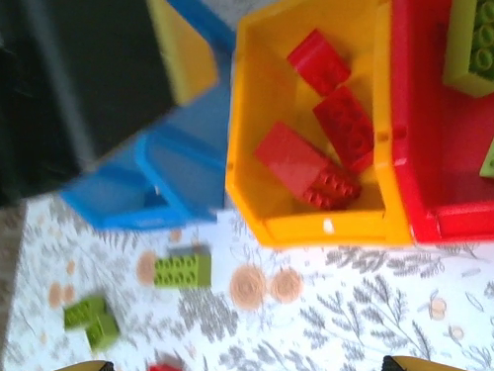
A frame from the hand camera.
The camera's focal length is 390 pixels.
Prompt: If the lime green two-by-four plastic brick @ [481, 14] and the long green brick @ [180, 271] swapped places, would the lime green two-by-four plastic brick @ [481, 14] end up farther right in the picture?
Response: No

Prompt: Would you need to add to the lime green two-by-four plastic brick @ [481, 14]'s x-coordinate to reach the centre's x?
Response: No

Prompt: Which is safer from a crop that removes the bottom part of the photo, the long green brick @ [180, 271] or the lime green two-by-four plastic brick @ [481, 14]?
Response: The lime green two-by-four plastic brick

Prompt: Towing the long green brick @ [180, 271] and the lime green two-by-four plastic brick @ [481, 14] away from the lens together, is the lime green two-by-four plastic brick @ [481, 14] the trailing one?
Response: Yes

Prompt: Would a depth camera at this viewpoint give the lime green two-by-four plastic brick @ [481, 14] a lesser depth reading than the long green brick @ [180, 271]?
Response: Yes

